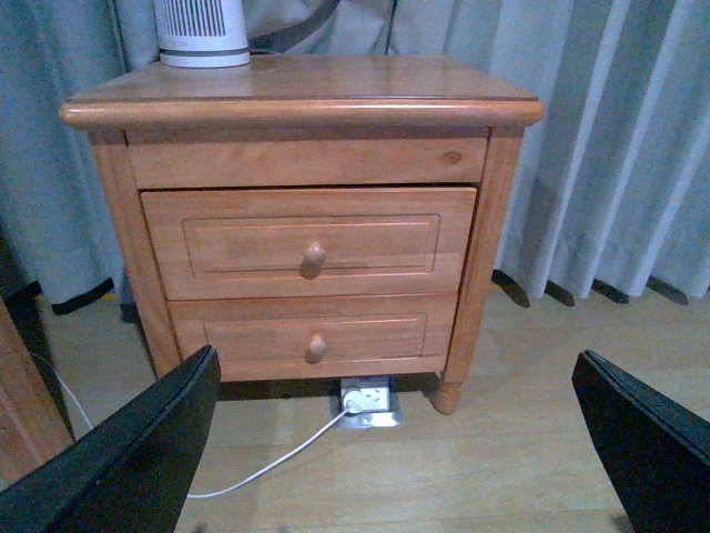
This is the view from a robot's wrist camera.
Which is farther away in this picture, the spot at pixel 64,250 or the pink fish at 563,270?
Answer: Not in this picture
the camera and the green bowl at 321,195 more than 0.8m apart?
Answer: No green bowl in view
